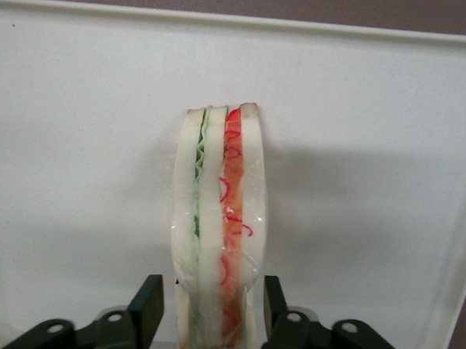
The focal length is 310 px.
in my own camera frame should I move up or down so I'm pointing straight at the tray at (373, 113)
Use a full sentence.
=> In the wrist camera image, pointing straight at the tray at (373, 113) requires the gripper to move up.
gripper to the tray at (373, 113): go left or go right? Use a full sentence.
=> The side of the gripper that the tray at (373, 113) is on is the right.
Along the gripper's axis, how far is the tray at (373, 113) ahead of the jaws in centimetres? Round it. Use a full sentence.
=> Moving straight along its axis, the tool tip reaches the level of the tray at (373, 113) after 5 cm.
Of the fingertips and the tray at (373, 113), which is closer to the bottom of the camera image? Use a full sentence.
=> The fingertips are nearer the bottom of the camera image than the tray at (373, 113).
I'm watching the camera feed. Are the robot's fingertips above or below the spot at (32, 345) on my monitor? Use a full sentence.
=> In the image, the robot's fingertips are above the spot at (32, 345).
